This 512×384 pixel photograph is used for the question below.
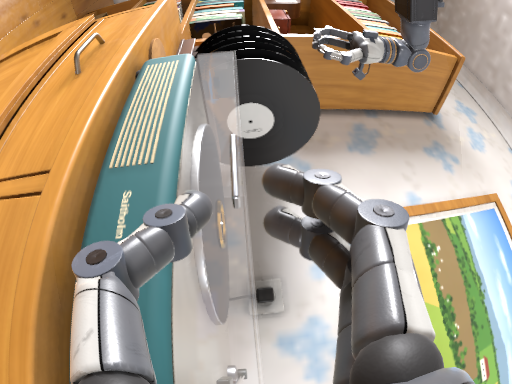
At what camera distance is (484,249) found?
0.627m

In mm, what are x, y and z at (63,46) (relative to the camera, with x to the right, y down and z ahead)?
(-376, -284, 362)

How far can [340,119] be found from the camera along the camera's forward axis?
0.953 metres

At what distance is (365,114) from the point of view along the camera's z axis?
97.5cm

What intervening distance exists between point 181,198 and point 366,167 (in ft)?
2.670

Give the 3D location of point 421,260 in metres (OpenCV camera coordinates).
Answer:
(0.469, 0.194, 0.628)

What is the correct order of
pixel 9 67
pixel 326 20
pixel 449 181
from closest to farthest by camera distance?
pixel 9 67
pixel 449 181
pixel 326 20

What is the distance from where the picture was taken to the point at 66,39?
36.6 cm

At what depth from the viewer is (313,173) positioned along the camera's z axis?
10.7 cm

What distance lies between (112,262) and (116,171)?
14.4 centimetres

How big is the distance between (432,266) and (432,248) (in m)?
0.058

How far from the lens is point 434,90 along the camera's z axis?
2.862ft

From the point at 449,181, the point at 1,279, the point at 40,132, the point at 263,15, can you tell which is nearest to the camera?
the point at 1,279

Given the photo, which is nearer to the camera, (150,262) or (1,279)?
(150,262)

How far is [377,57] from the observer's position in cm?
44.1

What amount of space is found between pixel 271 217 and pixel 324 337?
55.2cm

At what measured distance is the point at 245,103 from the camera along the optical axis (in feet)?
1.654

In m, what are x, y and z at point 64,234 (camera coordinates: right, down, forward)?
(-0.138, 0.031, 0.154)

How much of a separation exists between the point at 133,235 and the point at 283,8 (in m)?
1.397

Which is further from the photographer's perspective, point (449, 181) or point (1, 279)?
point (449, 181)

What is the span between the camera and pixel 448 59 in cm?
73.9

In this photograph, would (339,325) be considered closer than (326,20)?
Yes

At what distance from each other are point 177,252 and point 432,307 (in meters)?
0.735
